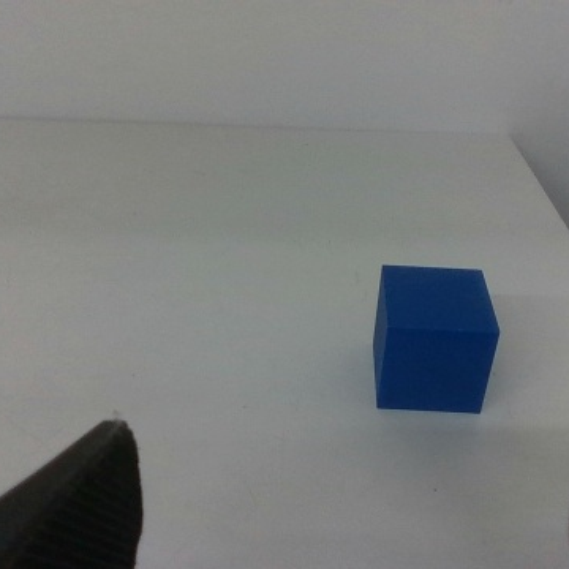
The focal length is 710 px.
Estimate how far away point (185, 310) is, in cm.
38.9
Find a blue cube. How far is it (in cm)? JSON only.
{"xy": [438, 331], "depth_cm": 30.4}
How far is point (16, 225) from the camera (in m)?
0.456
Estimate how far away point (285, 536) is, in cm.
27.3
